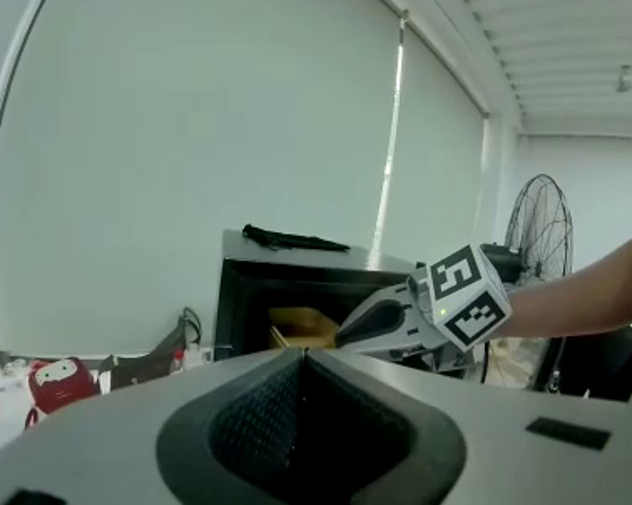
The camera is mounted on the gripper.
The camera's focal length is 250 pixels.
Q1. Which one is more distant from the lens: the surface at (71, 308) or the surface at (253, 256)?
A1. the surface at (71, 308)

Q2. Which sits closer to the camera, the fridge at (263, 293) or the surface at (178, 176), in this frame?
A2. the fridge at (263, 293)

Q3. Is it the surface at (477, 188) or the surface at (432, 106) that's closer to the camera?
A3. the surface at (432, 106)

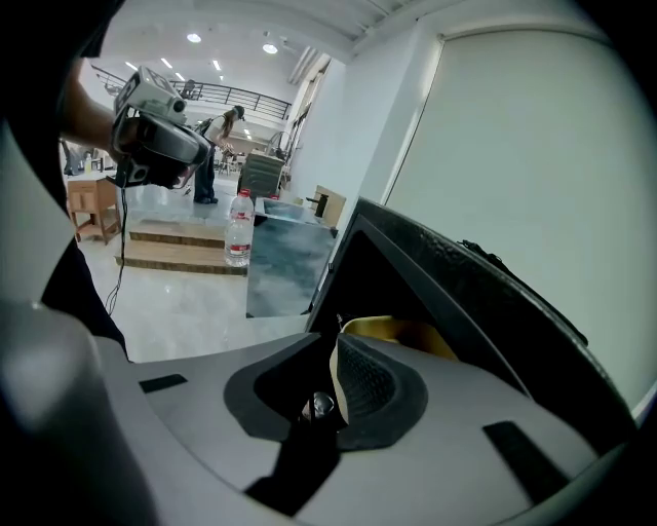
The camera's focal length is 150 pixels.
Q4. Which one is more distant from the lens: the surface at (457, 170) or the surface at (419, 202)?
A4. the surface at (419, 202)

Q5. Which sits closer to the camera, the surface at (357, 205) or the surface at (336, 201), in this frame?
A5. the surface at (357, 205)

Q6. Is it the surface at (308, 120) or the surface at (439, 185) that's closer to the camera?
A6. the surface at (439, 185)

